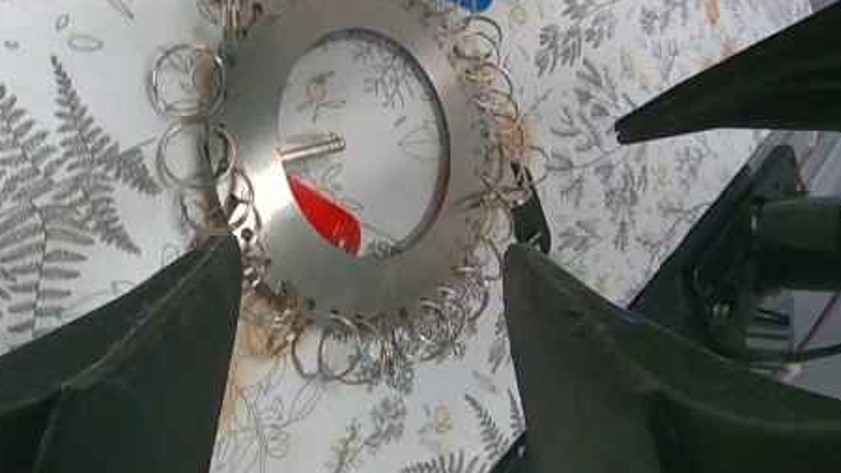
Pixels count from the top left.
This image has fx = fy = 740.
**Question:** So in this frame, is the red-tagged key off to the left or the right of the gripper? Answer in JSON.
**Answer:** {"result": "left"}

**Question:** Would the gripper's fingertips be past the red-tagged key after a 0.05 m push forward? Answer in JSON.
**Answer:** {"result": false}

